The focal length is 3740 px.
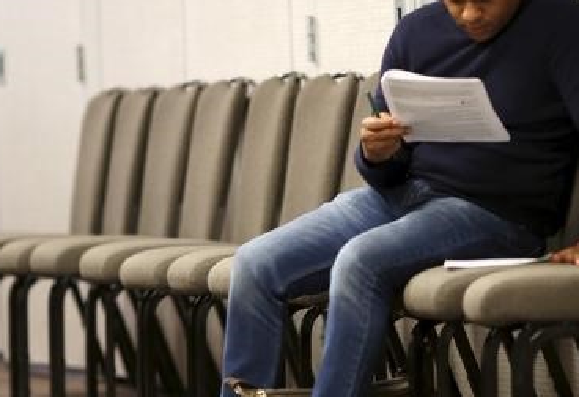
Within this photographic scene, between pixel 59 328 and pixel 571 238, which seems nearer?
pixel 571 238

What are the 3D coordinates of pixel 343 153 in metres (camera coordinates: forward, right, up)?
(9.97, 0.14, 0.12)

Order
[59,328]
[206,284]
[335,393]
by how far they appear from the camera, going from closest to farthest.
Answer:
1. [335,393]
2. [206,284]
3. [59,328]

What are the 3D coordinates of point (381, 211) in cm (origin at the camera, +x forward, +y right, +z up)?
(849, 21, -3)

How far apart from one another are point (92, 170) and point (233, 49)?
935 mm

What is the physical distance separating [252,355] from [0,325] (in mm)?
7363

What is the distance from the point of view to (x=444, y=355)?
775 cm

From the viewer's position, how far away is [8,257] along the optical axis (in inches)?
463

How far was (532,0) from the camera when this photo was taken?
8157 millimetres

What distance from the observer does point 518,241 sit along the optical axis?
8.09 metres

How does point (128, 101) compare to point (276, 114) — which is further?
point (128, 101)

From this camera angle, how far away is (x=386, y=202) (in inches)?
334

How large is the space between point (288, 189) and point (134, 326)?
280cm

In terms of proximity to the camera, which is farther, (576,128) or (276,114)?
(276,114)

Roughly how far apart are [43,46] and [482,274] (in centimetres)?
683

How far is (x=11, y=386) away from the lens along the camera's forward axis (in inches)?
472

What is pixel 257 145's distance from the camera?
35.1 feet

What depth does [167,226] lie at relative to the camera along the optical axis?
1173 centimetres

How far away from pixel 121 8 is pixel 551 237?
461 cm

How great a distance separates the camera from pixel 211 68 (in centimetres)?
1209

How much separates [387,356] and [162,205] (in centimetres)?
242

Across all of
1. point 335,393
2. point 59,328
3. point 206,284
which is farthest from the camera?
point 59,328

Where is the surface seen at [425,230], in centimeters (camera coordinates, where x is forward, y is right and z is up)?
(795, 29, -7)
